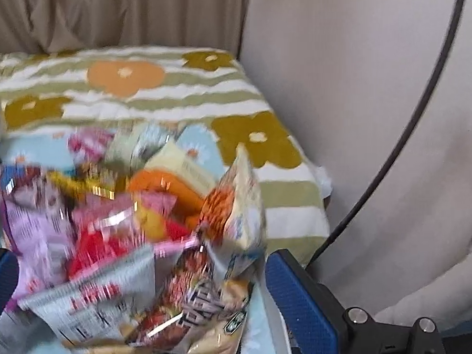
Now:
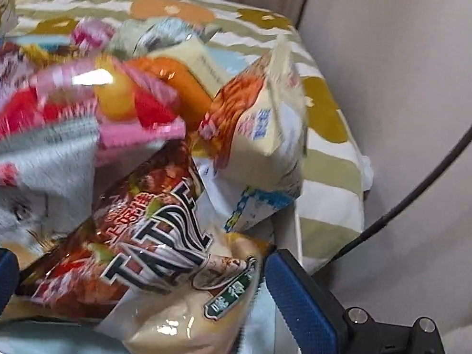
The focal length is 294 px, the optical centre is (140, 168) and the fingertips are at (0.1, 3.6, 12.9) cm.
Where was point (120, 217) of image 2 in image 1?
[176, 289]
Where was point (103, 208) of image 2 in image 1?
[163, 285]
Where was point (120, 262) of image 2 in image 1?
[185, 315]
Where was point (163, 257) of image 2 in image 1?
[206, 309]
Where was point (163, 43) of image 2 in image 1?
[151, 150]
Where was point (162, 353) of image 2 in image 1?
out of view
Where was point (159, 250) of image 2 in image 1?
[204, 305]
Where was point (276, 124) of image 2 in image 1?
[247, 226]
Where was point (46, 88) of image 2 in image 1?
[106, 228]
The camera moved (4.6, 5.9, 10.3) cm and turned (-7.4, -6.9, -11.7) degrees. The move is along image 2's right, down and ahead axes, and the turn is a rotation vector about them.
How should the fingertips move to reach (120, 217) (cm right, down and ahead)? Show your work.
Same point in image 1: (176, 289)
Lens distortion: small
Corrected for the turn = (176, 289) rotated by (7.4, 6.9, 11.7) degrees = (189, 257)
Parallax in x = 189 − 120 = 69 px
Pixels from centre = 189 − 140 = 49 px
Depth = (focal length × move right − pixels from centre × move ahead) / parallax = (294 × 4.6 − 49 × 10.3) / 69 = (1352.4 − 504.7) / 69 = 847.7 / 69 = 12.3 cm
Right of the camera = (x − centre x) × depth / focal length = (120 − 140) × 12.3 / 294 = -0.8 cm
Down from the camera = (y − centre y) × depth / focal length = (217 − 168) × 12.3 / 294 = 2.1 cm
From the fingertips = (right, down, depth) − fingertips = (-0.8, 2.1, 12.3) − (0.1, 3.6, 12.9) = (-0.9, -1.5, -0.6) cm
Would the fingertips close on that exact spot? maybe
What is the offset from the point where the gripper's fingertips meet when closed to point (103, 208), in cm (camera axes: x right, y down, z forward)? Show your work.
Same point in image 1: (163, 285)
Lens distortion: small
Corrected for the turn = (163, 285) rotated by (7.4, 6.9, 11.7) degrees = (177, 250)
Parallax in x = 177 − 103 = 74 px
Pixels from centre = 177 − 140 = 37 px
Depth = (focal length × move right − pixels from centre × move ahead) / parallax = (294 × 4.6 − 37 × 10.3) / 74 = (1352.4 − 381.1) / 74 = 971.3 / 74 = 13.1 cm
Right of the camera = (x − centre x) × depth / focal length = (103 − 140) × 13.1 / 294 = -1.6 cm
Down from the camera = (y − centre y) × depth / focal length = (208 − 168) × 13.1 / 294 = 1.8 cm
From the fingertips = (right, down, depth) − fingertips = (-1.6, 1.8, 13.1) − (0.1, 3.6, 12.9) = (-1.7, -1.8, 0.2) cm
Would the fingertips close on that exact spot? maybe
